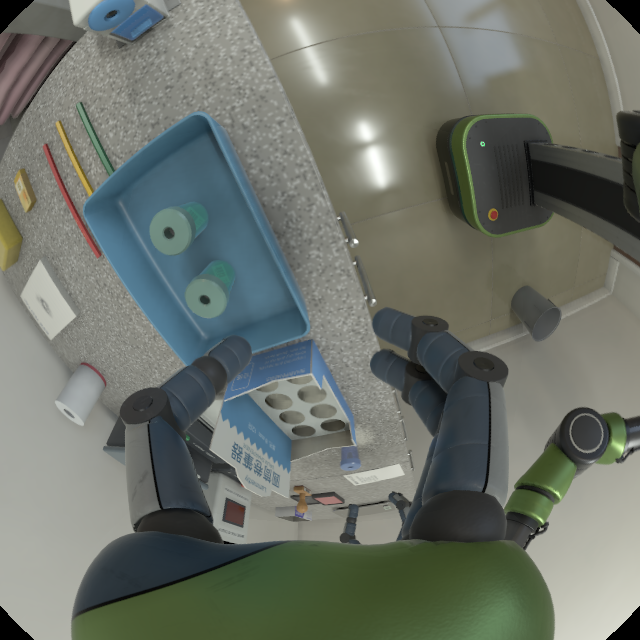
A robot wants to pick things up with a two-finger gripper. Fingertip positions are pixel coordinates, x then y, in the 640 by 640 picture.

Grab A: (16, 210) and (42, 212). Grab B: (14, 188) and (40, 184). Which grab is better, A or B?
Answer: B

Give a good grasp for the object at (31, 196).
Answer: [[17, 167], [38, 212]]

